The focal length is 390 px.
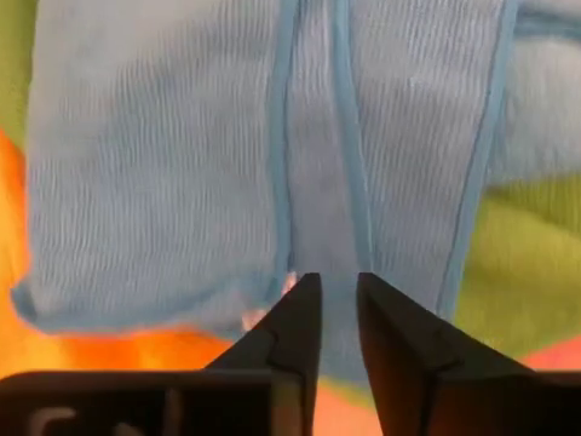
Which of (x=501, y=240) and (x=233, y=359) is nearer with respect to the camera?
(x=233, y=359)

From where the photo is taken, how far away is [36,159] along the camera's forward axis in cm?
14.2

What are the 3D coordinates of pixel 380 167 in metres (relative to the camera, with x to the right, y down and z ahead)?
(0.027, -0.015, 0.116)

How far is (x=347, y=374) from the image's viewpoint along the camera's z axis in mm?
124

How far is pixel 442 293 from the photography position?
0.110m

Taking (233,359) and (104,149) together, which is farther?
(104,149)

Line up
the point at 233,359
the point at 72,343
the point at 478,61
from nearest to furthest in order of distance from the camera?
the point at 233,359, the point at 478,61, the point at 72,343

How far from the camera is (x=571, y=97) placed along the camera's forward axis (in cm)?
11.2

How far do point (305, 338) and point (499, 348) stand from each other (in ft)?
0.302

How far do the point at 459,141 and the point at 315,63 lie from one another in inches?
1.89

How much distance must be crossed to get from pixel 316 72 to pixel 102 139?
0.077 m

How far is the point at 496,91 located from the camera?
108mm

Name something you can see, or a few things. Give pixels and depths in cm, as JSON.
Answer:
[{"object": "blue towel", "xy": [328, 242], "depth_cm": 12.1}]

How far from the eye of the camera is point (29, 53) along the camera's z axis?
0.511 feet

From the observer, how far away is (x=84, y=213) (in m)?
0.140

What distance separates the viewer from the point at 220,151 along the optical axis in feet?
0.415

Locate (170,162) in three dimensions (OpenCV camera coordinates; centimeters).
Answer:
(-4.0, -1.8, 13.2)

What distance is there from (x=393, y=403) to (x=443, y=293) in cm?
4.4
